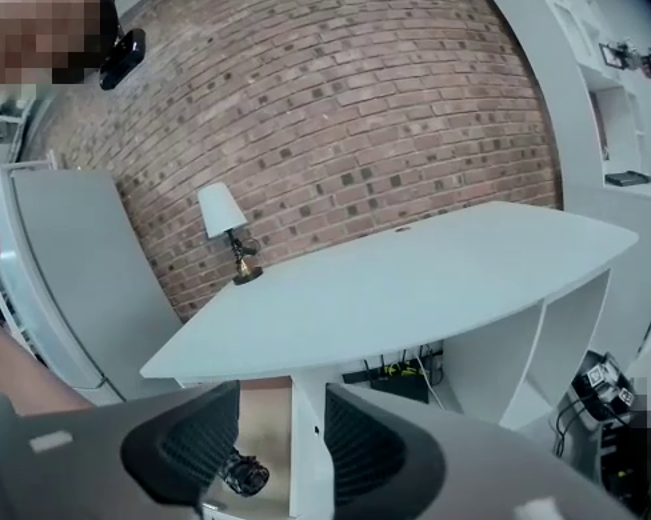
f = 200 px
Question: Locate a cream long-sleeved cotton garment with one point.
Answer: I can't see the cream long-sleeved cotton garment here.

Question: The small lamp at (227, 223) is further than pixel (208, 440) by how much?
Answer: 0.581 m

